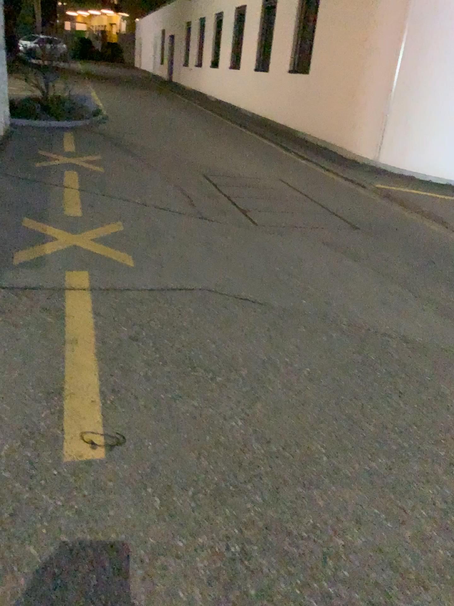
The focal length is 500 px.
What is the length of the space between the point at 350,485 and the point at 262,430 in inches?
16.6

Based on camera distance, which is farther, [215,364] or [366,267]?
[366,267]

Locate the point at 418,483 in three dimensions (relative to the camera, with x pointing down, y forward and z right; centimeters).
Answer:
(74, 201, 77)

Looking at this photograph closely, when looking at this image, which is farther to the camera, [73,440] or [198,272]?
[198,272]

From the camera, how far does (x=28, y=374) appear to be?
7.55ft

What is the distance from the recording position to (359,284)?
3920mm

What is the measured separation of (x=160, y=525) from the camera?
5.43ft

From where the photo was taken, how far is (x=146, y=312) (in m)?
3.01

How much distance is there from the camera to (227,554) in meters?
1.60

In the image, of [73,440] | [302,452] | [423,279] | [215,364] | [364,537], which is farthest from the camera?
[423,279]

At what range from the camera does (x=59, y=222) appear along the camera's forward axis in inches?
166

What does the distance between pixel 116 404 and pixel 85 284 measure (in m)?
1.25

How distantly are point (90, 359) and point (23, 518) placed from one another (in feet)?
3.10

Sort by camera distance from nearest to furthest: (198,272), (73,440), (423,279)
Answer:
1. (73,440)
2. (198,272)
3. (423,279)

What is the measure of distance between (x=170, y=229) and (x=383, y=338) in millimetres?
2123

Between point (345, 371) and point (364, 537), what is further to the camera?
point (345, 371)

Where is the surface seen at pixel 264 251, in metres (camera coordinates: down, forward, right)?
(-0.39, 4.28, 0.33)

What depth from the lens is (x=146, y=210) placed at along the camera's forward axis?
15.8ft

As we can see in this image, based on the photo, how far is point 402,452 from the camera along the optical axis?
217cm

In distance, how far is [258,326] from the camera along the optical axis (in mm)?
3045

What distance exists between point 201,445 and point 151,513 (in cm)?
40

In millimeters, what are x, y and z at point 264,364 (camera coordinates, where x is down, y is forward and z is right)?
(361, 2668, 205)

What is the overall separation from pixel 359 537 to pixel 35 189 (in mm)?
4394
